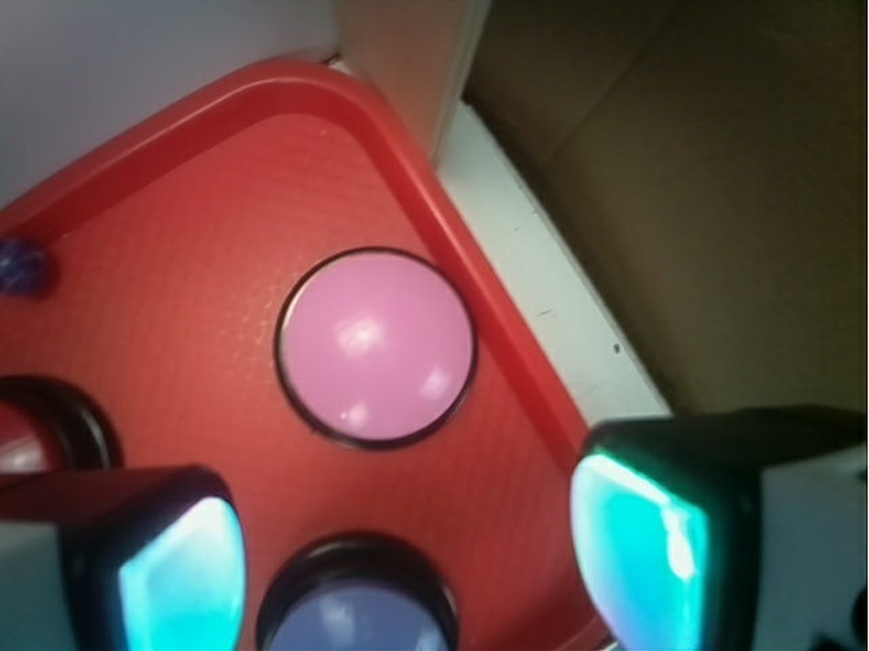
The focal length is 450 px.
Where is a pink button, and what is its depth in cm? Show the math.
Position in the image: (375, 338)
Endpoints: (277, 347), (474, 347)
Span in pixels = 474 - 277 = 197 px
True span ≈ 7.5 cm
Distance from the camera = focal length * true span / span in pixels = 450 * 7.5 / 197 = 17.1 cm
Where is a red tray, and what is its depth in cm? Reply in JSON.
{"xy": [185, 227], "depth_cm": 19.7}
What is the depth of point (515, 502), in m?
0.203
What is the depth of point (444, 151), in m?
0.213
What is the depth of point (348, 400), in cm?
16.6
